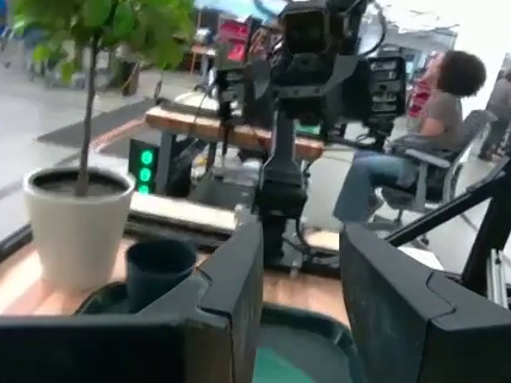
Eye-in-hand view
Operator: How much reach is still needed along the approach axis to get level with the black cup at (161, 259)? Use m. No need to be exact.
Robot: approximately 0.31 metres
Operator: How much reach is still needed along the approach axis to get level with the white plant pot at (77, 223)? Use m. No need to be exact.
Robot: approximately 0.32 metres
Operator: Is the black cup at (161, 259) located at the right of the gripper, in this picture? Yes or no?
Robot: no
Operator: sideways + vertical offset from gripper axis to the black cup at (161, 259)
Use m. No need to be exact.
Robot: 0.15 metres left, 0.20 metres down
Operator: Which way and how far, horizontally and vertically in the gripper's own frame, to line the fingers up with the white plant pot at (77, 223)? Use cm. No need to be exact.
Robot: 25 centimetres left, 16 centimetres down
